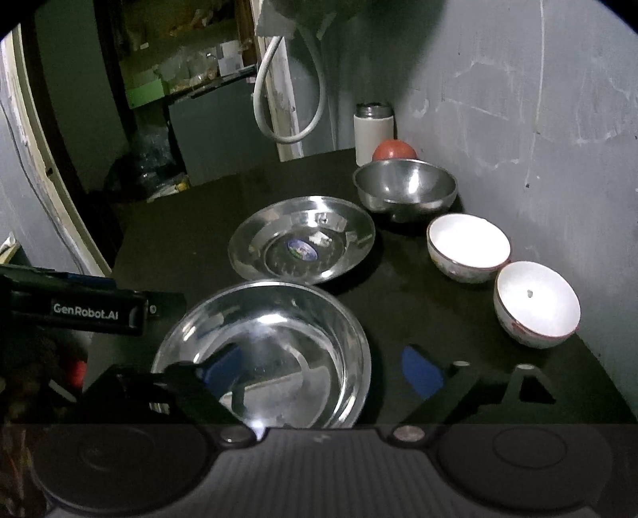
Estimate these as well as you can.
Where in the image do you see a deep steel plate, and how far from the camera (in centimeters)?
x=262, y=351, 23.0 cm
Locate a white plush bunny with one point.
I don't see a white plush bunny.
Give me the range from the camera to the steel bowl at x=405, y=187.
36.3 cm
